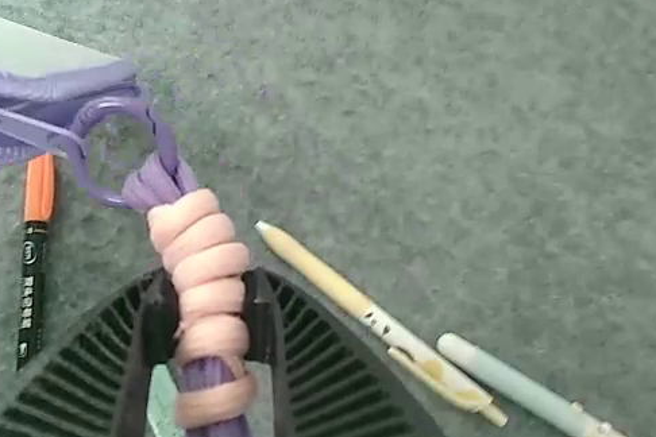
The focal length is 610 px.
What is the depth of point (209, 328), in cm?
12.1
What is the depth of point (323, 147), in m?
0.330
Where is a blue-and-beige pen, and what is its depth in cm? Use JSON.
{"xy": [554, 409], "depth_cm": 27.5}
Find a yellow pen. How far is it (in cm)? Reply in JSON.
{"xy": [406, 348], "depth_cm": 28.3}
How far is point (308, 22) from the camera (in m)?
0.363
